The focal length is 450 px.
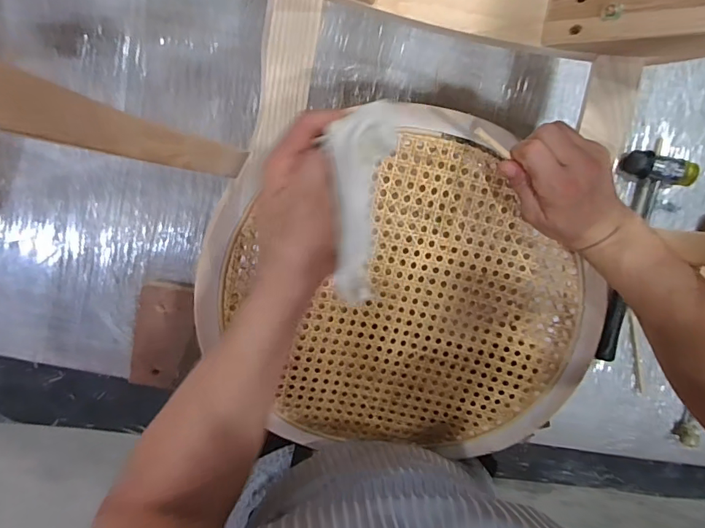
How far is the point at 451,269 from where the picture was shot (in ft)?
1.667

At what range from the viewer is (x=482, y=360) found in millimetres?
536

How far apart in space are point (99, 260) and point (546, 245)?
0.539 m

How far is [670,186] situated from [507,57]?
28.0 cm

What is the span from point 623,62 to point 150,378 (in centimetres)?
65.1

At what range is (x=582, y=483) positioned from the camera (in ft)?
4.857

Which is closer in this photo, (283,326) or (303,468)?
(283,326)

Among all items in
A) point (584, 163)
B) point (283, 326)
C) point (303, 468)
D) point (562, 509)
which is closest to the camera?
point (283, 326)

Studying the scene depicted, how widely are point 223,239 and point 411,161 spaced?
0.696 ft

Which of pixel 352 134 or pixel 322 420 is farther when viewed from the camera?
pixel 322 420

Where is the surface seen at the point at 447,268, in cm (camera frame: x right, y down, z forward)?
(10.8, 0.5, 50.8)

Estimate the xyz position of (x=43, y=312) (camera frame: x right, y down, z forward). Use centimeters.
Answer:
(-38.7, 6.0, 58.3)

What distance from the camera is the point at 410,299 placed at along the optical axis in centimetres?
52.0

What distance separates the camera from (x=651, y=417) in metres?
0.655

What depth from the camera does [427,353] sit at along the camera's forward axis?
540mm

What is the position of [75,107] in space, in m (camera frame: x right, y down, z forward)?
(-0.146, -0.083, 0.245)

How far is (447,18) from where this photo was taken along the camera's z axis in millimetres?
455

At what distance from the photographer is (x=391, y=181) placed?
48.2 cm

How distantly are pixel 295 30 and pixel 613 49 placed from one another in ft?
0.999

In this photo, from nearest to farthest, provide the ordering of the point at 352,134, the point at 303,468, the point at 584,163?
the point at 352,134
the point at 584,163
the point at 303,468

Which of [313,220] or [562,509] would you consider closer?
[313,220]

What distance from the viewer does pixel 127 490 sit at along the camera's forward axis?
33.0 cm

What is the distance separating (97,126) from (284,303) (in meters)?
0.161
